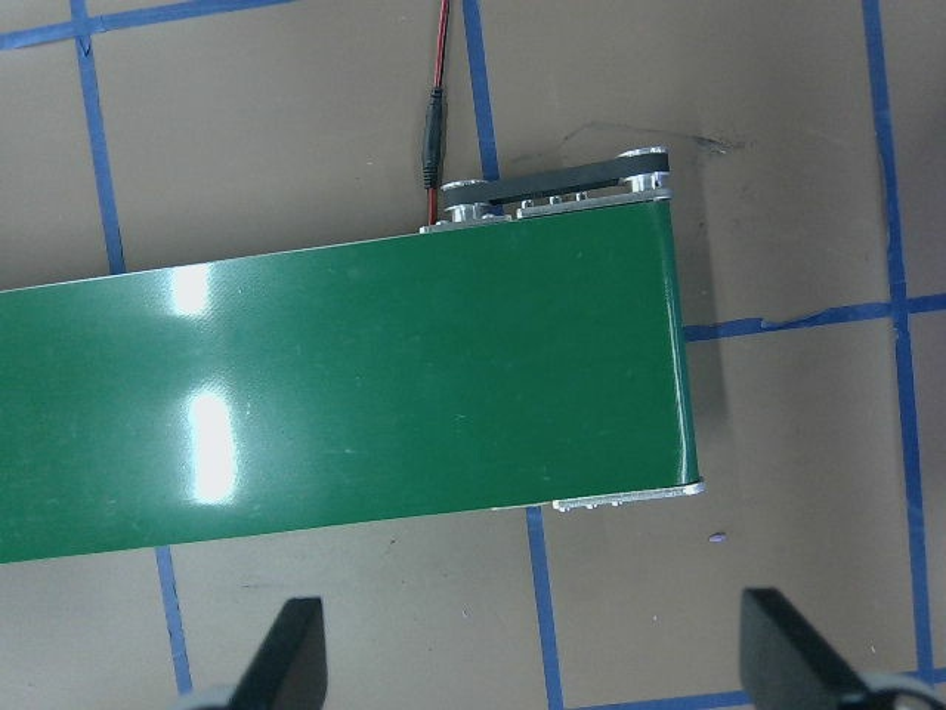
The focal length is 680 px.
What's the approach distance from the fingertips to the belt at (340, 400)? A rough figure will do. I'd say 209 millimetres.
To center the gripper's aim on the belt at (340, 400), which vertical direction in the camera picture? In the picture, up.
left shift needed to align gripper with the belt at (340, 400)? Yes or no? yes
